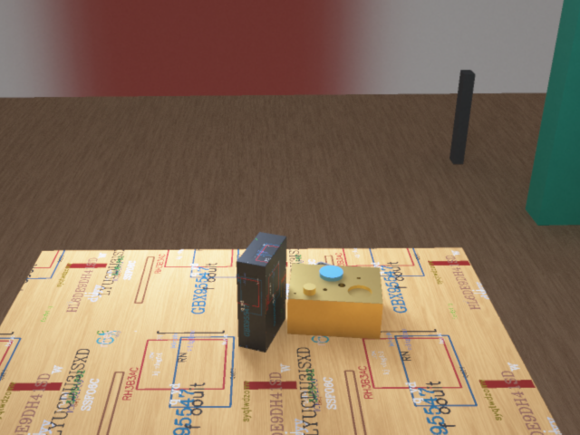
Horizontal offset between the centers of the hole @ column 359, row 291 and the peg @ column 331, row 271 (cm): 7.1 cm
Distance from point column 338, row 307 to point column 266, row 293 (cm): 14.0 cm
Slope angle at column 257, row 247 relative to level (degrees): 0°
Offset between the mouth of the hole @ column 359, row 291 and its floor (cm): 0.7 cm
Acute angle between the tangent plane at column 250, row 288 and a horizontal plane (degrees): 90°
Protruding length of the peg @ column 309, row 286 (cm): 1.2 cm
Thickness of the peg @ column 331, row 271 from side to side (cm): 4.2 cm
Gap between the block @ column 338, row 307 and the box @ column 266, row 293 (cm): 0.5 cm
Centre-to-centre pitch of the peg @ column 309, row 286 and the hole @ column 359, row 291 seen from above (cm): 8.8 cm
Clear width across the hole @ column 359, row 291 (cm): 4.2 cm
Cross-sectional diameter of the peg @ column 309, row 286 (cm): 2.2 cm
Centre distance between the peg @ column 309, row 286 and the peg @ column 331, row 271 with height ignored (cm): 7.0 cm
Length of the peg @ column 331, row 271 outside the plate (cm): 0.8 cm
